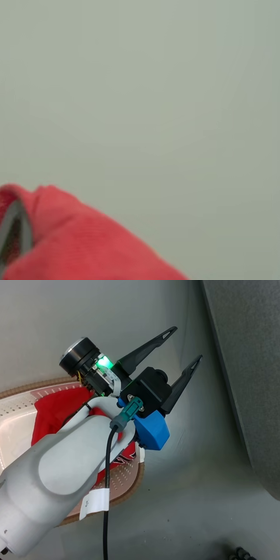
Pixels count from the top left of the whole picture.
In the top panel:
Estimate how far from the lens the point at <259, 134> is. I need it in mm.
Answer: About 1020 millimeters
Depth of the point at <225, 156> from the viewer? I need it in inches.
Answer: About 37.8 inches
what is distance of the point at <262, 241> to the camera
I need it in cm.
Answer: About 113.3 centimeters
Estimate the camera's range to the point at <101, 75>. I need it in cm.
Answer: About 70.8 centimeters
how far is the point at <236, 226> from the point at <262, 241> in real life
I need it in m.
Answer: About 0.133 meters
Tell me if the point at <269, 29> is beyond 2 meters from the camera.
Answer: No
